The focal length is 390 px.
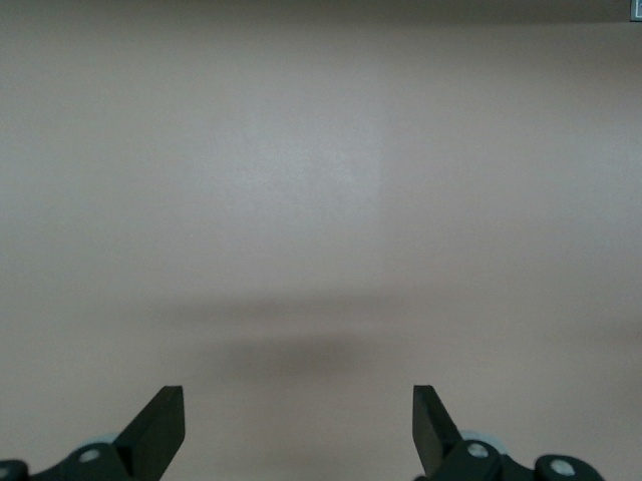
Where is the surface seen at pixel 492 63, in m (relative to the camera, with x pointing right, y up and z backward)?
(0.250, 0.270, -0.574)

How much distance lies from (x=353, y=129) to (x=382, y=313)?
0.27 meters

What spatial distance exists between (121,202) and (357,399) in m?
0.44

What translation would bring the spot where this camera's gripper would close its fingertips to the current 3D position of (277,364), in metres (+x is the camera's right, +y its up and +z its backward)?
(-0.058, -0.113, -0.405)

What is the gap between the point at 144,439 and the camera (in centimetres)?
11.8

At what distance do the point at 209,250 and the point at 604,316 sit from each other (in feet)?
2.03

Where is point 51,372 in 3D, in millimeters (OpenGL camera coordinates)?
(-386, -181, -545)

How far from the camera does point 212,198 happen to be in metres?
0.55

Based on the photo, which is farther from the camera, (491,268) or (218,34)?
(491,268)

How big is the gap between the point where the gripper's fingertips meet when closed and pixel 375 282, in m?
0.42

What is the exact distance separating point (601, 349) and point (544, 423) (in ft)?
0.49

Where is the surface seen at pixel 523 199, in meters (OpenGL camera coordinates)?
(0.303, 0.068, -0.588)

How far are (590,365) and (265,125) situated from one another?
0.62m

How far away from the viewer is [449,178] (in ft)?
1.90

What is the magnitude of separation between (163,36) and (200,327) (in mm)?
412

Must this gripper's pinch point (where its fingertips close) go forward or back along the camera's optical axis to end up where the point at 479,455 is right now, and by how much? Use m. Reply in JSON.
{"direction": "back", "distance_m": 0.064}

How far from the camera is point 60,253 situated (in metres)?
0.54

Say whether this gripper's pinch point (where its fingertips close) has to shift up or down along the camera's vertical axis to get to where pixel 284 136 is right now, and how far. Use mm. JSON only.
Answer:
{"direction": "up", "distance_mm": 217}

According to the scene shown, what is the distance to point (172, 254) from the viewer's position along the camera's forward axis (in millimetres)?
551

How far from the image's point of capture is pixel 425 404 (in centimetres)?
13.1

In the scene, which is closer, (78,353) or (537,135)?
(78,353)

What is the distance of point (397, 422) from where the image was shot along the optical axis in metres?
0.59

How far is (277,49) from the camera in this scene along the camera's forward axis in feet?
1.80

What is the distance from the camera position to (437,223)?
22.81 inches
